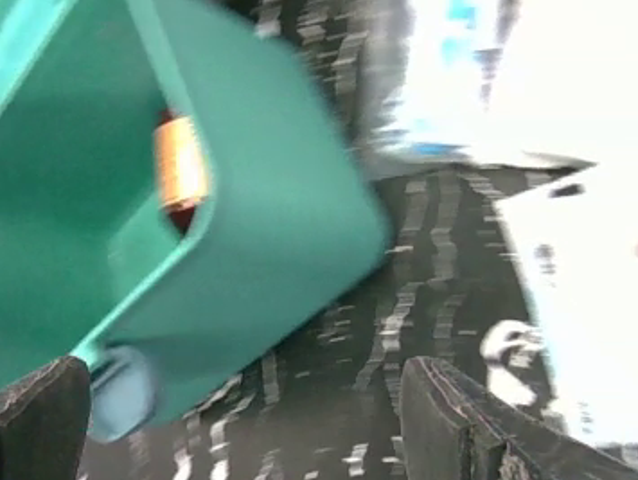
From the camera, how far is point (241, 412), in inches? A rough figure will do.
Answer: Relative to the camera, point (241, 412) sits at a depth of 16 inches.
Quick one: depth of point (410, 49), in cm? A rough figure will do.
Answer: In camera coordinates, point (410, 49) has a depth of 33 centimeters.
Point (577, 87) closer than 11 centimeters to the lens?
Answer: No
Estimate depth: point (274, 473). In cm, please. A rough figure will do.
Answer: Point (274, 473) lies at roughly 38 centimeters from the camera.
